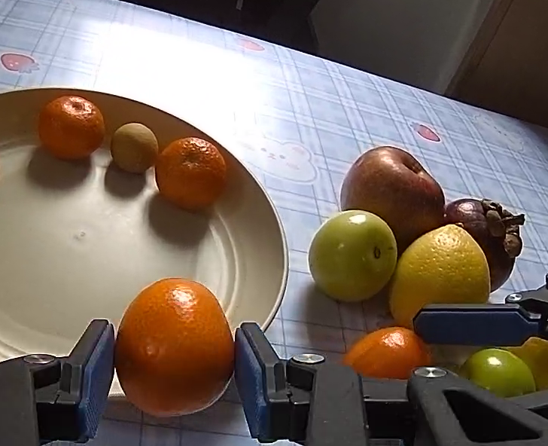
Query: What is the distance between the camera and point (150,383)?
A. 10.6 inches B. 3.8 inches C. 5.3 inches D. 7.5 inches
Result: C
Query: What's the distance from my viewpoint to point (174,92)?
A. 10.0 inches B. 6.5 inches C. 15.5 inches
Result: C
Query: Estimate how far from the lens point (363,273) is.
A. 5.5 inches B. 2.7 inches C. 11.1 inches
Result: C
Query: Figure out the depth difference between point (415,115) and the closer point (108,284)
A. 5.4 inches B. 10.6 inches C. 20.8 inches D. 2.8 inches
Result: B
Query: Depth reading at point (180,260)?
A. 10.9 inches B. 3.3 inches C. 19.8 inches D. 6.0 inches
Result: A
